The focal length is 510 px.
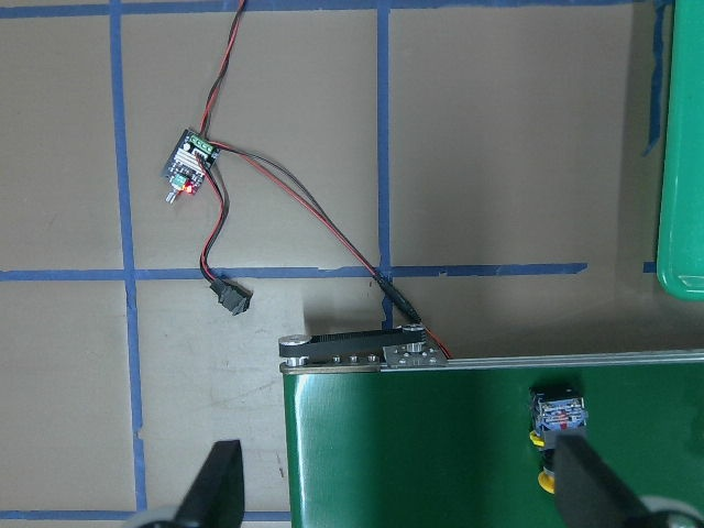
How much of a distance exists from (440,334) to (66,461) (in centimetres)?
38.4

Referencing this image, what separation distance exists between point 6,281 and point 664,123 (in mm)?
625

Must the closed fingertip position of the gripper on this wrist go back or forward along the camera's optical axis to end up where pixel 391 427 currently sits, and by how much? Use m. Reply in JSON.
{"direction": "forward", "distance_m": 0.251}

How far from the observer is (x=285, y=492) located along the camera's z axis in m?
0.497

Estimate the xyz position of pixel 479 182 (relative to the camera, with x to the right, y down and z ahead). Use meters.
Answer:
(0.113, -0.077, 0.465)

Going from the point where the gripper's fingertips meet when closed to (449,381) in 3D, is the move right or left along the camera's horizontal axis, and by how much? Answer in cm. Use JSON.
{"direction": "right", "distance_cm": 6.3}

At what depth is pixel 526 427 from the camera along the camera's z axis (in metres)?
0.410

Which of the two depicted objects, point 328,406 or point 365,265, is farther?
point 365,265

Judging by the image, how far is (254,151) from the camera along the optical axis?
46.6cm

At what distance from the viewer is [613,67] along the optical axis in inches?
17.86

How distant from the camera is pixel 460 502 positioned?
415mm

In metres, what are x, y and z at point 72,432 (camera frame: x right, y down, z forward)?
(-0.275, 0.162, 0.494)

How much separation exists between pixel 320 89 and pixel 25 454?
45.2 cm

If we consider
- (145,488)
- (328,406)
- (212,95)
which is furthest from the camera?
(145,488)

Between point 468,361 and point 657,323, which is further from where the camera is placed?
point 657,323

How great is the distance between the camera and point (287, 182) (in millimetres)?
468

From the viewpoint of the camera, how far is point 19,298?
1.580 ft

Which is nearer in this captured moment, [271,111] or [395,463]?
[395,463]

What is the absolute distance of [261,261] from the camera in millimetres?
475

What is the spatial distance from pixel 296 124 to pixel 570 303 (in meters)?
0.301

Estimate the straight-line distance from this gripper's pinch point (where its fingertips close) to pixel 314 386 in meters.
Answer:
0.256

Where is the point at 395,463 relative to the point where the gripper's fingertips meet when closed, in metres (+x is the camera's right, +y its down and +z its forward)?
(0.020, 0.103, 0.253)

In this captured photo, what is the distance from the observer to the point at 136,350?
48.5 cm

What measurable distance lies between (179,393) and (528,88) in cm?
42.9

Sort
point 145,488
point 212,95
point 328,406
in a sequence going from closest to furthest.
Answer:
point 328,406 < point 212,95 < point 145,488

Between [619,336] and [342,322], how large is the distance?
10.22 inches

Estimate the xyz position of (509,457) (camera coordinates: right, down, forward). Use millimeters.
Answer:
(125, 155, 412)
